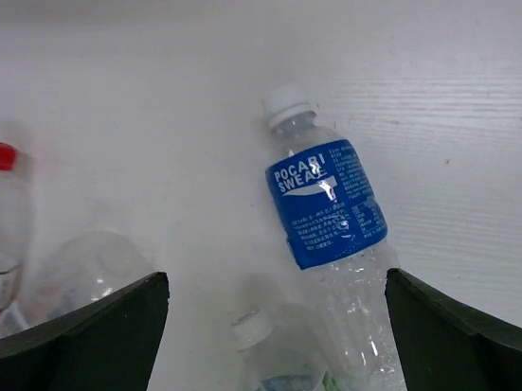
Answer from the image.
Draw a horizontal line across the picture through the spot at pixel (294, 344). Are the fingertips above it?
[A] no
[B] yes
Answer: B
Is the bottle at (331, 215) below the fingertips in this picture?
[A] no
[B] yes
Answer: A
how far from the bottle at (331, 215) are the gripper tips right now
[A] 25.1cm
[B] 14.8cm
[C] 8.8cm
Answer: C
